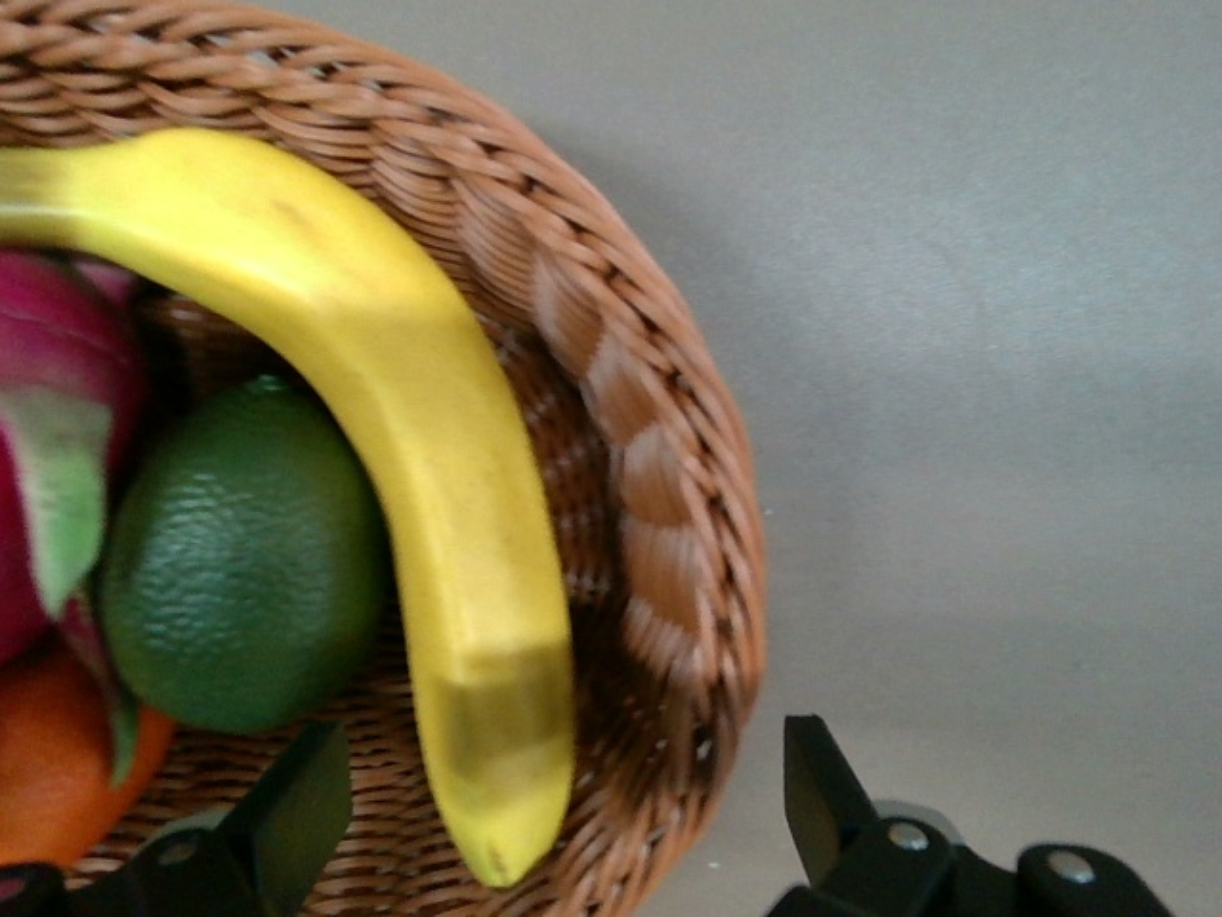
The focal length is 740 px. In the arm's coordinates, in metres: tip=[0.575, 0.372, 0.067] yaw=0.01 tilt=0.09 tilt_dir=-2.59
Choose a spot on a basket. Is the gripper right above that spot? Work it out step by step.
Basket: at (642, 449)
Spot straight below the gripper: (575, 699)
Gap right in the image ≈ 0.017 m
Gap up in the image ≈ 0.061 m
Image right, in the arm's axes = (cos(yaw), sin(yaw)) = (cos(0.01), sin(0.01)) = (1.000, 0.010)
Image up, in the arm's axes = (-sin(yaw), cos(yaw)) = (-0.010, 1.000)
Move = gap right × image right + gap up × image up = 0.017 × (1.000, 0.010) + 0.061 × (-0.010, 1.000) = (0.016, 0.061) m
New position = tip + move = (0.575, 0.372) + (0.016, 0.061) = (0.591, 0.433) m
Distance to move = √(0.016² + 0.061²) = 0.063 m
Lined up (within 0.02 m)? 0.063 ≥ 0.02, so no
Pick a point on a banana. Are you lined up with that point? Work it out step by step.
Banana: at (218, 214)
Spot straight below the gripper: (575, 699)
Gap right in the image ≈ -0.070 m
Gap up in the image ≈ 0.111 m
Image right, in the arm's axes = (cos(yaw), sin(yaw)) = (cos(0.01), sin(0.01)) = (1.000, 0.010)
Image up, in the arm's axes = (-sin(yaw), cos(yaw)) = (-0.010, 1.000)
Move = gap right × image right + gap up × image up = -0.070 × (1.000, 0.010) + 0.111 × (-0.010, 1.000) = (-0.071, 0.110) m
New position = tip + move = (0.575, 0.372) + (-0.071, 0.110) = (0.504, 0.482) m
Distance to move = √((-0.071)² + 0.110²) = 0.131 m
Lined up (within 0.02 m)? 0.131 ≥ 0.02, so no
